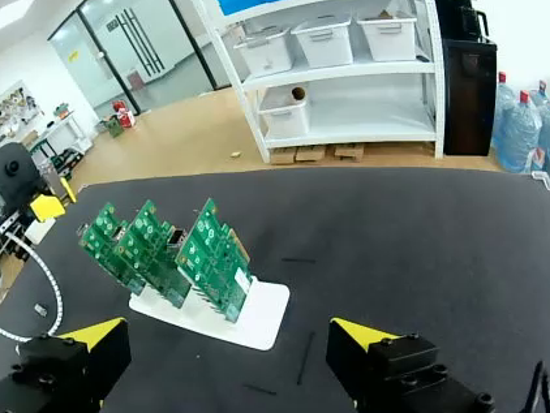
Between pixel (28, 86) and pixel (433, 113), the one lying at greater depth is pixel (28, 86).
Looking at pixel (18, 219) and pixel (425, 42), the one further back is pixel (425, 42).
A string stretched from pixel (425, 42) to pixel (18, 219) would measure 1.75 metres.
